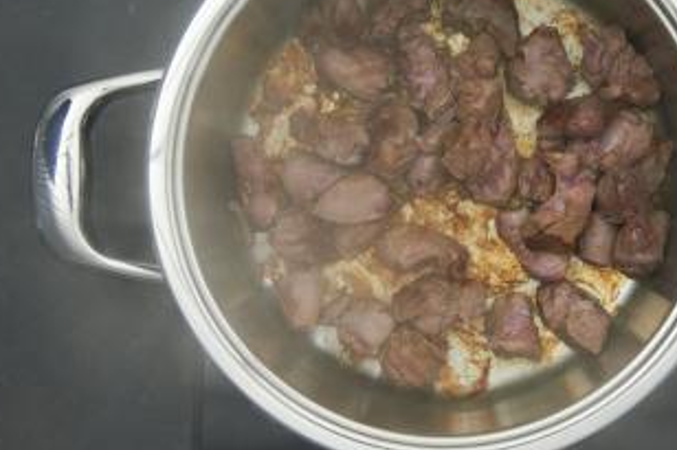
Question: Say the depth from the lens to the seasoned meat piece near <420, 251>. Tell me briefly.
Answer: It's 0.580m away.

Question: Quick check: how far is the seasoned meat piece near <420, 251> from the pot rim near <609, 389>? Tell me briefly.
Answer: Around 0.120m.

